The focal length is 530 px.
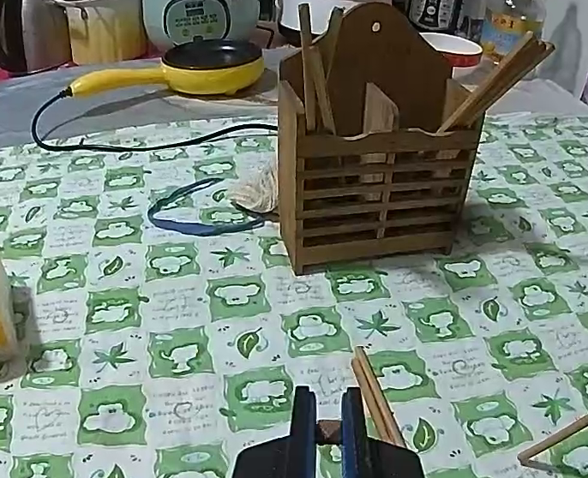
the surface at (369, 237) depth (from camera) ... 16.5 inches
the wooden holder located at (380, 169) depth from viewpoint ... 15.0 inches
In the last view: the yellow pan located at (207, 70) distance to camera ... 27.3 inches
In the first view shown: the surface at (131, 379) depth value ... 12.8 inches
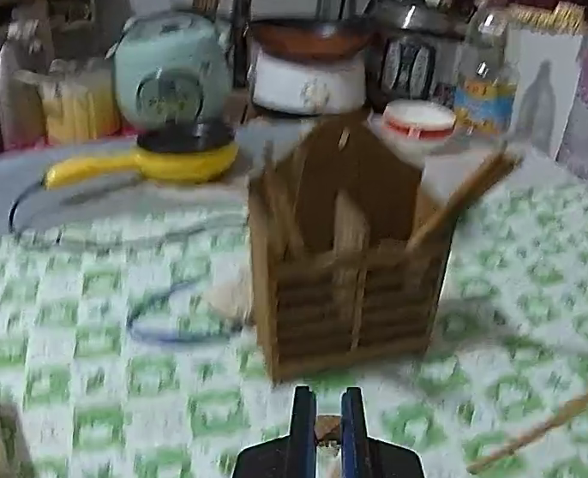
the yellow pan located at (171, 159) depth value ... 27.8 inches
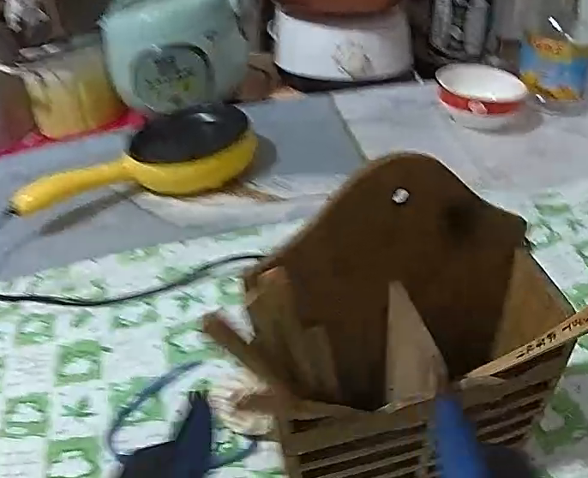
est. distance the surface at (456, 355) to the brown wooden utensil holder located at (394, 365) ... 2.1 inches
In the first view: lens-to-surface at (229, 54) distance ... 29.3 inches
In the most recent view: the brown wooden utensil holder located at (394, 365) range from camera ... 9.7 inches
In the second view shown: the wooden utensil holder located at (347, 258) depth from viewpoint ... 14.7 inches
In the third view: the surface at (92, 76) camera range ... 30.0 inches
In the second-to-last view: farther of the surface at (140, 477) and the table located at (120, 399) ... the table located at (120, 399)
